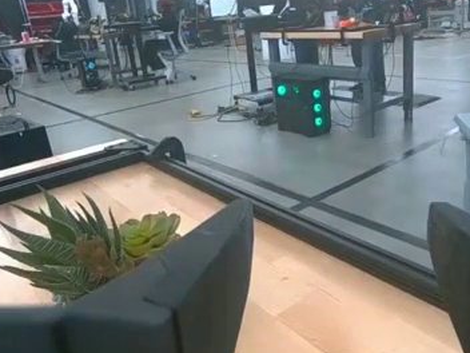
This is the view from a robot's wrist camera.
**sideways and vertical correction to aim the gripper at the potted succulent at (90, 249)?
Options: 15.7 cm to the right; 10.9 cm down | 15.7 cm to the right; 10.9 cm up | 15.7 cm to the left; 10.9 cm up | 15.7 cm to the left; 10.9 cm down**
15.7 cm to the left; 10.9 cm down

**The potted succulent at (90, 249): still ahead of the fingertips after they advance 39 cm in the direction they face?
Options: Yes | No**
No

